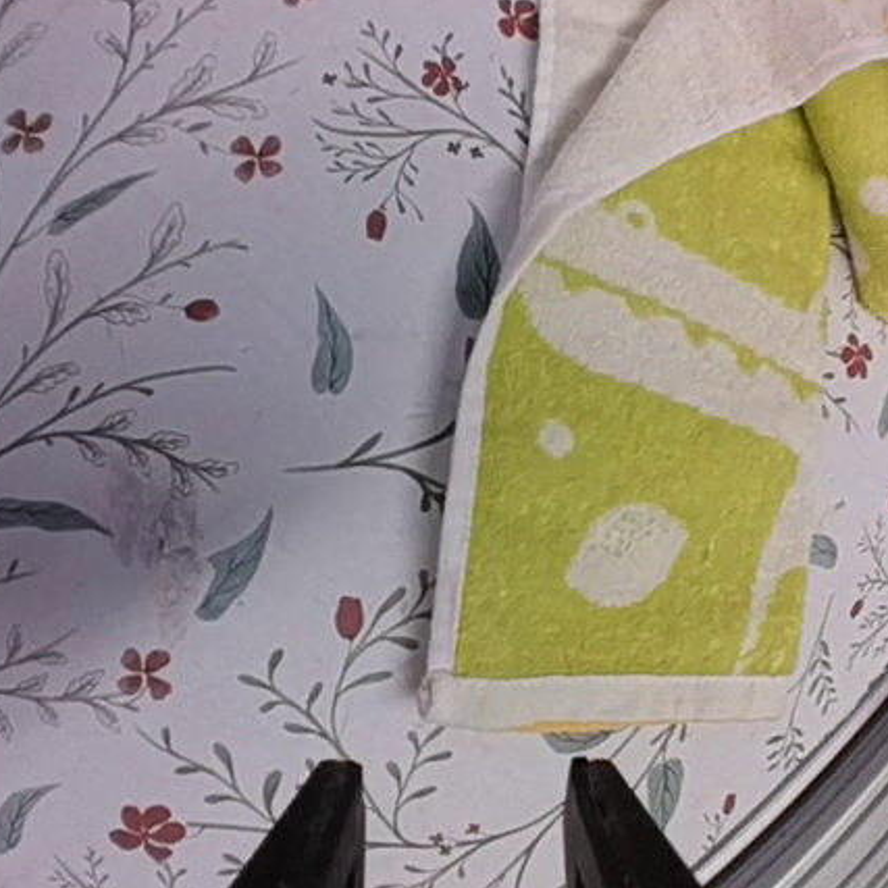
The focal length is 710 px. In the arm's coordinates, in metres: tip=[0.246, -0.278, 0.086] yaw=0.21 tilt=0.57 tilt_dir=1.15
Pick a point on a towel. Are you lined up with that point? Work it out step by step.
Towel: pixel (749, 107)
Going straight down, the gripper lands at: (349, 638)
Error right in the image ≈ 0.124 m
Error up in the image ≈ 0.157 m
Image right, in the arm's axes = (cos(yaw), sin(yaw)) = (cos(0.21), sin(0.21)) = (0.978, 0.208)
Image up, in the arm's axes = (-sin(yaw), cos(yaw)) = (-0.208, 0.978)
Move = error right × image right + error up × image up = 0.124 × (0.978, 0.208) + 0.157 × (-0.208, 0.978) = (0.089, 0.179) m
Target = tip + move = (0.246, -0.278) + (0.089, 0.179) = (0.335, -0.099) m
Distance to move = √(0.089² + 0.179²) = 0.200 m
Lined up (within 0.02 m)? 0.200 ≥ 0.02, so no
